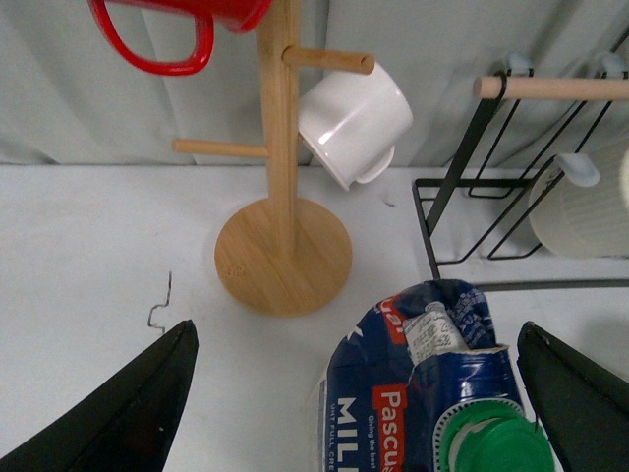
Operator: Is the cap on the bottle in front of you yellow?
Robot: No, the bottle's cap is green.
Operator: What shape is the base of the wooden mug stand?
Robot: Round, like a disc
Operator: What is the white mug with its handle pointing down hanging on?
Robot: A peg of the wooden stand
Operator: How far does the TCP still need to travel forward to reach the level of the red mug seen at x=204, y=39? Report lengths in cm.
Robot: 10.2cm in the pointing direction.
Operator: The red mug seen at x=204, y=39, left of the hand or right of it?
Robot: Confirmed: left.
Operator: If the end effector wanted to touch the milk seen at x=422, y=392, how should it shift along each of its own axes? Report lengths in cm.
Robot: The move is 2.5cm to the right, 3.4cm down and 0.6cm forward.
